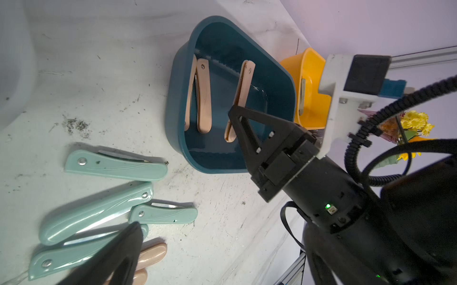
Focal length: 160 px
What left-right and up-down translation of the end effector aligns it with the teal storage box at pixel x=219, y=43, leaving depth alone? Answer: Left by 0.007 meters, up by 0.100 meters.
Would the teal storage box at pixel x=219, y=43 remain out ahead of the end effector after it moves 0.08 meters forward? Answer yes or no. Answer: Yes.
